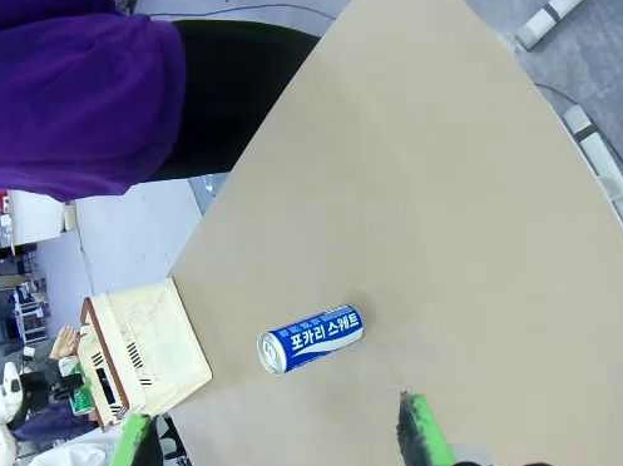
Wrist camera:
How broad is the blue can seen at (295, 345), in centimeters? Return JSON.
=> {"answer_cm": 4.7}
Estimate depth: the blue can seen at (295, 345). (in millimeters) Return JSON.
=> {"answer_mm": 507}
